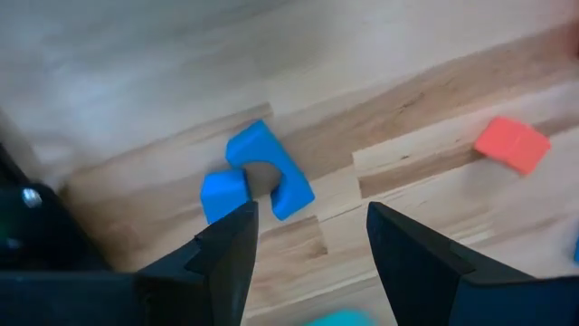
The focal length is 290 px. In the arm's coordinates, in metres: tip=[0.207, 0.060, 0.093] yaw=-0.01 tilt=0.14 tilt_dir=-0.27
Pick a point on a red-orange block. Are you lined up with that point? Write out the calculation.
Red-orange block: pixel (512, 144)
Spot straight below the gripper: (284, 134)
Offset right in the picture ≈ 0.160 m
Offset up in the picture ≈ -0.005 m
Picture right, in the arm's axes = (cos(yaw), sin(yaw)) = (cos(-0.01), sin(-0.01)) = (1.000, -0.010)
Picture up, in the arm's axes = (-sin(yaw), cos(yaw)) = (0.010, 1.000)
Move = offset right * picture right + offset up * picture up = 0.160 * (1.000, -0.010) + (-0.005) * (0.010, 1.000) = (0.160, -0.007) m
New position = tip + move = (0.207, 0.060) + (0.160, -0.007) = (0.367, 0.053) m
Length of the move = sqrt(0.160^2 + (-0.007)^2) = 0.160 m
Lined up (within 0.02 m)? 0.160 >= 0.02, so no
